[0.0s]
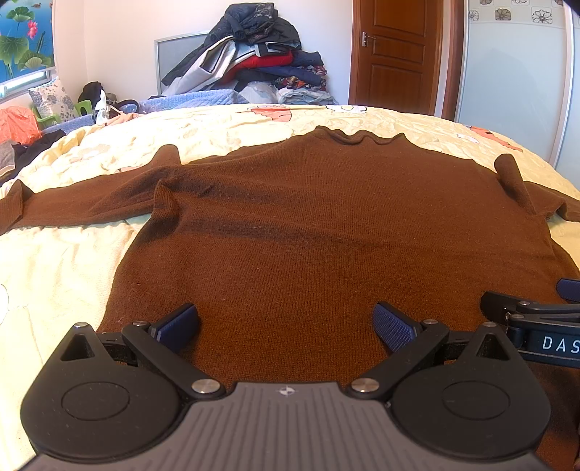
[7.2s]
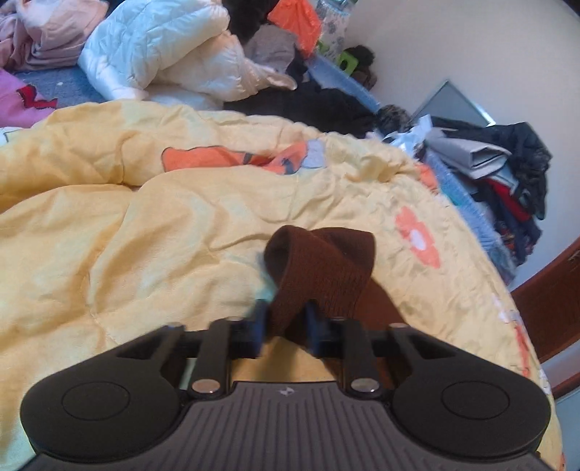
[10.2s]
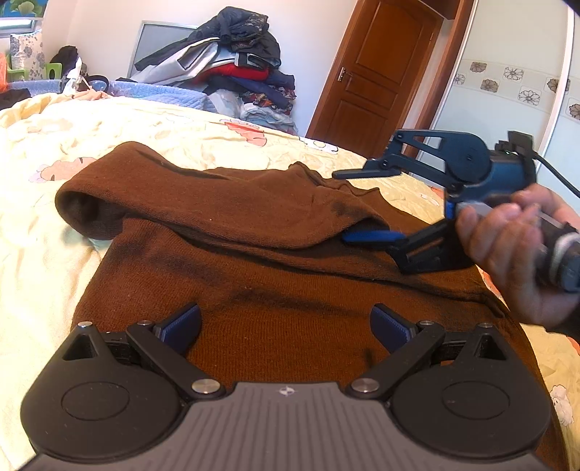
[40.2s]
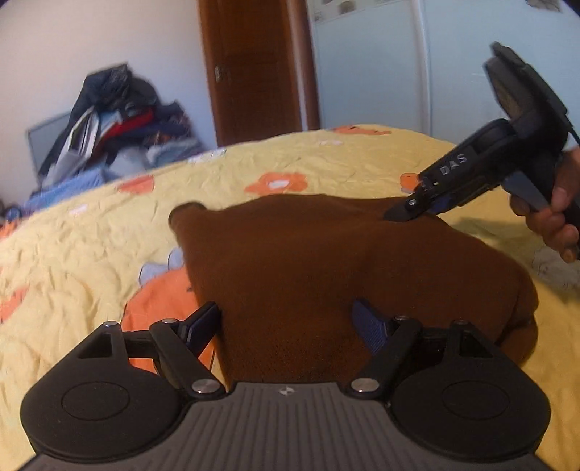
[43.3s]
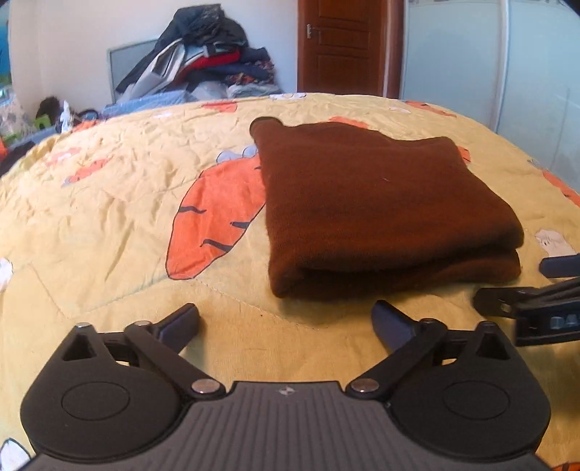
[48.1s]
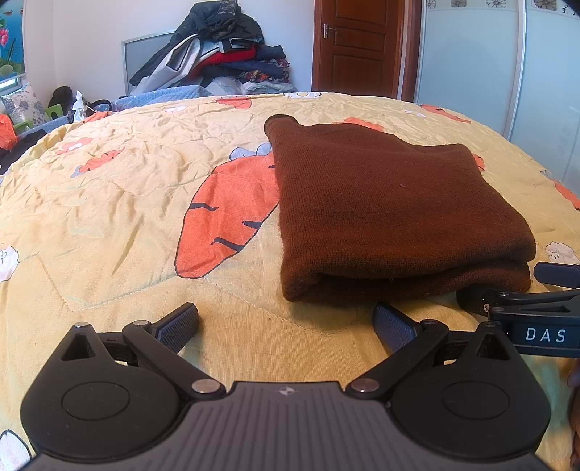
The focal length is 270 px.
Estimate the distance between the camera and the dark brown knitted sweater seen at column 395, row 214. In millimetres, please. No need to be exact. The depth is 165 millimetres.
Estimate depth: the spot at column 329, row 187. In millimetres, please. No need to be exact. Roughly 181 millimetres.
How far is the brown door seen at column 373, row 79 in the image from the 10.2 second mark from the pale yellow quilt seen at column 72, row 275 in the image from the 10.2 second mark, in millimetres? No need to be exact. About 2677 millimetres, straight-line.
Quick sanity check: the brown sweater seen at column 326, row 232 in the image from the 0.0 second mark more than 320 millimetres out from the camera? No
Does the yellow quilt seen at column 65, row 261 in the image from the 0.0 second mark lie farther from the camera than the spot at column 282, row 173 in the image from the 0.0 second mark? No
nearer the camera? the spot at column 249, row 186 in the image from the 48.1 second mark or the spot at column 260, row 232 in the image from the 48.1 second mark The spot at column 260, row 232 in the image from the 48.1 second mark is closer to the camera.
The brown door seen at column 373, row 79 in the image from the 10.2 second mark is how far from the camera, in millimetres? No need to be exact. The brown door seen at column 373, row 79 in the image from the 10.2 second mark sits about 2110 millimetres away.
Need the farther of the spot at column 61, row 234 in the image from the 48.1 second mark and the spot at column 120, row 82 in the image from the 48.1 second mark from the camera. It would be the spot at column 120, row 82 in the image from the 48.1 second mark.
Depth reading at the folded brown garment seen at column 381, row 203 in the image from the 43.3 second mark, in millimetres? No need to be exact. Somewhere near 173 millimetres.
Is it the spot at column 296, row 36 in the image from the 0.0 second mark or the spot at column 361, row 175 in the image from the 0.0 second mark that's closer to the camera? The spot at column 361, row 175 in the image from the 0.0 second mark is closer to the camera.
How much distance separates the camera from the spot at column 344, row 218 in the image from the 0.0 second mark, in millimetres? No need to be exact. Depth: 216 millimetres.
